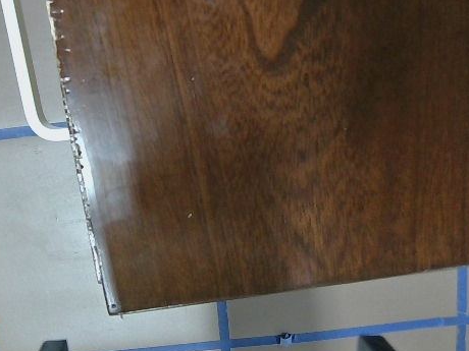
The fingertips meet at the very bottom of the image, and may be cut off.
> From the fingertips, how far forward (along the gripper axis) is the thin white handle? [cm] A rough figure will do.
Approximately 13 cm.
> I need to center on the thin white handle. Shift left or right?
I'm going with left.
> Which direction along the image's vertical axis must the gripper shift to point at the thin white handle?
Direction: up.
